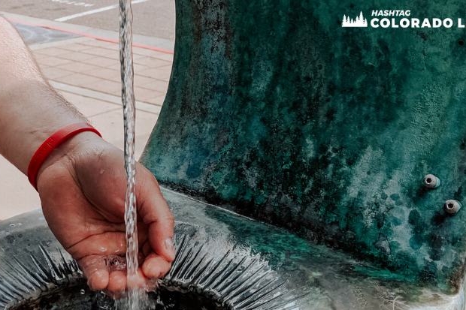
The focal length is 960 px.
Q1. Guess the length of the red bracelet.
A1. 65 mm

Q2. From the camera, how far is the red bracelet?
A2. 823 mm

